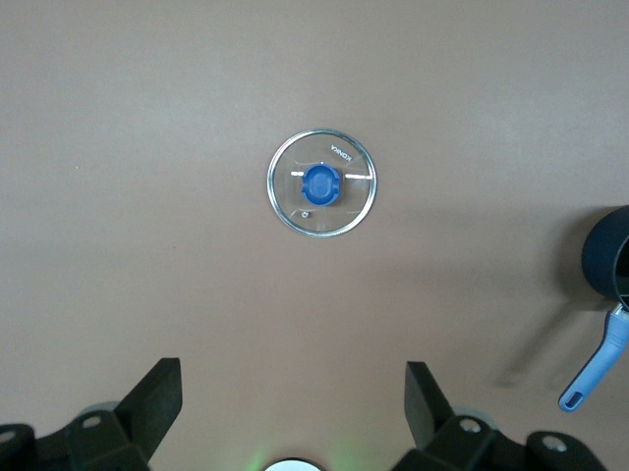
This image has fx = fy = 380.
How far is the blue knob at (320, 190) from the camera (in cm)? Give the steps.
Real size ≈ 6.1 cm
Edges: (320, 163), (320, 205)
Apparent size = 205 - 163 = 42 px
Depth = focal length × real size / apparent size = 380 × 6.1 / 42 = 55.2 cm
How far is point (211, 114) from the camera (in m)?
0.60
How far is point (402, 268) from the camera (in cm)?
63.5
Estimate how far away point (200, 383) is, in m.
0.69
